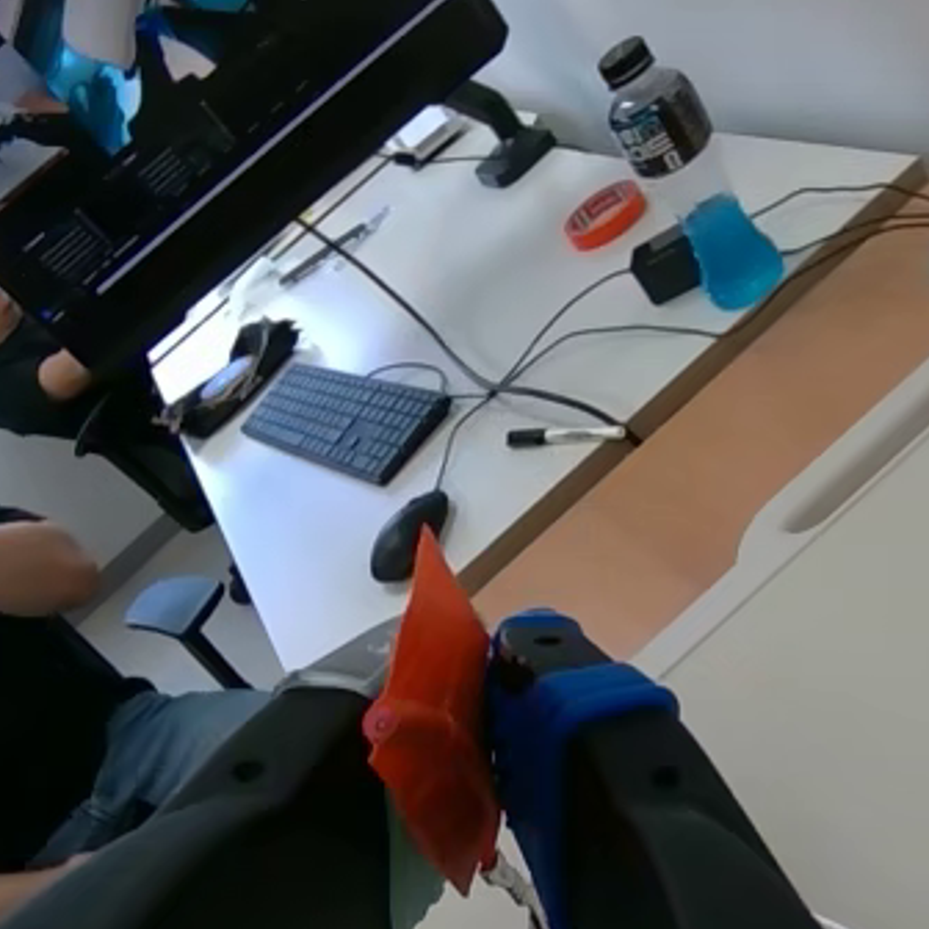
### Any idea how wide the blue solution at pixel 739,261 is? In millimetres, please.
It measures about 55 millimetres.

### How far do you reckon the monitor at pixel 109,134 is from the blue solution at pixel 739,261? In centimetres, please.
Around 68.0 centimetres.

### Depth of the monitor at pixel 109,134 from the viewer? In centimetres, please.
Close to 109.4 centimetres.

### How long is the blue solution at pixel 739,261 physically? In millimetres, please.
I'd say 92 millimetres.

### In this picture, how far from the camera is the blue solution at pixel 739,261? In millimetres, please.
It's about 888 millimetres away.

